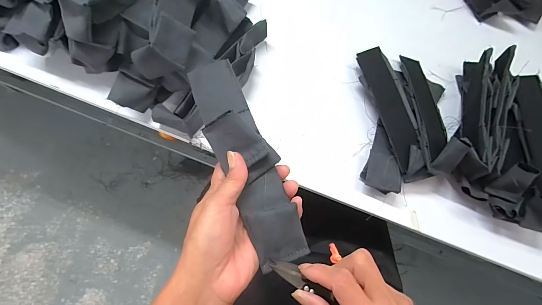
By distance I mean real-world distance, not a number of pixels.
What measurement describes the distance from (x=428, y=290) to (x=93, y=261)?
4.357ft

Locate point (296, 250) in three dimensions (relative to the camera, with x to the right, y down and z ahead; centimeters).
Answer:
(2.2, 8.6, 25.7)

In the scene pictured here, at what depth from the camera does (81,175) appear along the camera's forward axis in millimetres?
1141

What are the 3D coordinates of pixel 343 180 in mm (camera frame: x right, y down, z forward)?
(106, 42, 431)

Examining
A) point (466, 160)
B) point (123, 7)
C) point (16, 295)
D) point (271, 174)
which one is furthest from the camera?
point (16, 295)

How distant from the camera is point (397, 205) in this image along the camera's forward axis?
1.375ft

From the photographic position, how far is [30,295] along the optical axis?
3.470 ft

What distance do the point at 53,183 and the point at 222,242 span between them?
4.060 feet

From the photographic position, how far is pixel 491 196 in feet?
1.307

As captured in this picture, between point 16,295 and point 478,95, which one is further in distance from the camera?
point 16,295

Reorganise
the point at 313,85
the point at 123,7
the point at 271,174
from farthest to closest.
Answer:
the point at 313,85 > the point at 123,7 > the point at 271,174

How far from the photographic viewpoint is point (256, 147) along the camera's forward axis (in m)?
0.260

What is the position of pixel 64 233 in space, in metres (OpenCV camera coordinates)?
(-0.767, 0.300, 1.086)

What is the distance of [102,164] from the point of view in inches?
45.21

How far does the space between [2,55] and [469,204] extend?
0.713 metres

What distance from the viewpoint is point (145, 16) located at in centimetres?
34.7

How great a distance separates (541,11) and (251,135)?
0.638 m

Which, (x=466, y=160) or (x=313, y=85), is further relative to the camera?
(x=313, y=85)

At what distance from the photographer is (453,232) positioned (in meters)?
0.424

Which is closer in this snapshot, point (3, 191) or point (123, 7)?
point (123, 7)

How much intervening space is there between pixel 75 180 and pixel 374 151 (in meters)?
1.169

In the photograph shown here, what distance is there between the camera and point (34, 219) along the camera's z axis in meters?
1.119

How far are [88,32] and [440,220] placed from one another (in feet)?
1.678
